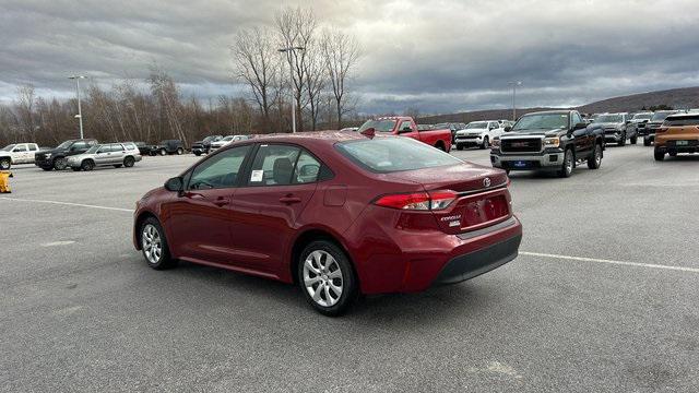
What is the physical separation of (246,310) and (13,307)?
2326mm

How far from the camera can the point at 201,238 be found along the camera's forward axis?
225 inches

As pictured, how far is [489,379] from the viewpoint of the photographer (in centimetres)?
339

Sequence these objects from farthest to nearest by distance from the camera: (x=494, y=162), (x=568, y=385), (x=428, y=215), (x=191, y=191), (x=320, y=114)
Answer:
1. (x=320, y=114)
2. (x=494, y=162)
3. (x=191, y=191)
4. (x=428, y=215)
5. (x=568, y=385)

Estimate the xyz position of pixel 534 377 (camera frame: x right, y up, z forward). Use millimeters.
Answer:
(1151, -1124, 3408)

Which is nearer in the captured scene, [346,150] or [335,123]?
[346,150]

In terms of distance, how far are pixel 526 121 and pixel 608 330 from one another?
12946 millimetres

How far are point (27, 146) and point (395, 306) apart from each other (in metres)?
44.4

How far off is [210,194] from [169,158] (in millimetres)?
42878

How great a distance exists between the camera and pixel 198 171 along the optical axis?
5.95 m

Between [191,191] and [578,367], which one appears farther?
[191,191]

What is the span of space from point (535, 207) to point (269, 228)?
681 centimetres

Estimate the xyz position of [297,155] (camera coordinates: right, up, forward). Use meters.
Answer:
(-0.47, 0.37, 4.96)

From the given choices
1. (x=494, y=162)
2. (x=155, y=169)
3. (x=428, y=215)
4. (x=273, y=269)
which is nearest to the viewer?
(x=428, y=215)

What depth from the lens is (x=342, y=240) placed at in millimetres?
4332

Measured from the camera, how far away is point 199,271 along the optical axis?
631cm

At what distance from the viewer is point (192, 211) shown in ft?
19.0

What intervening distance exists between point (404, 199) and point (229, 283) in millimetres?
2459

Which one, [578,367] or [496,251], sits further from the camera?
[496,251]

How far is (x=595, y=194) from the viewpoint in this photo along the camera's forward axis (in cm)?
1184

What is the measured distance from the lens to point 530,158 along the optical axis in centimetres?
1480

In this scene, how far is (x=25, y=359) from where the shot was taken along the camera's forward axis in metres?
3.95

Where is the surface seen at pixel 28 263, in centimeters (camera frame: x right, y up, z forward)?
(-416, -87, 712)
